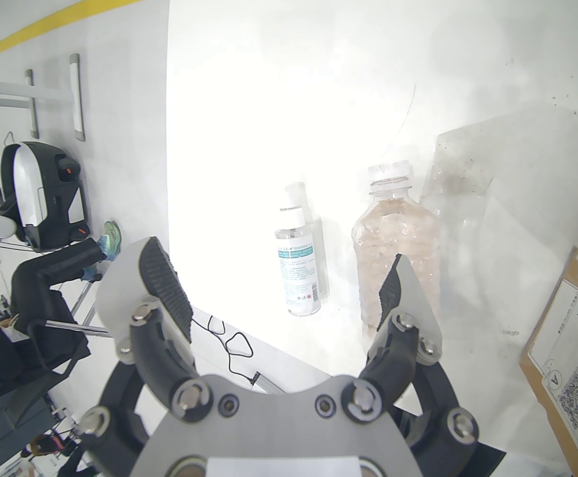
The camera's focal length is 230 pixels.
The point at (148, 88) and the crumpled plastic bottle at (397, 229): which of them is farther from the lens? Use a full sentence. Of the point at (148, 88) and the crumpled plastic bottle at (397, 229), the one farther from the camera is the point at (148, 88).
Is the gap between the camera and the point at (398, 34) smaller than 8.4 centimeters? Answer yes or no. no
How far away from the viewer does the point at (243, 131) sit (cm)? No need to be exact. Use a full sentence. The distance between the lens and the point at (243, 131) is 25 centimeters.
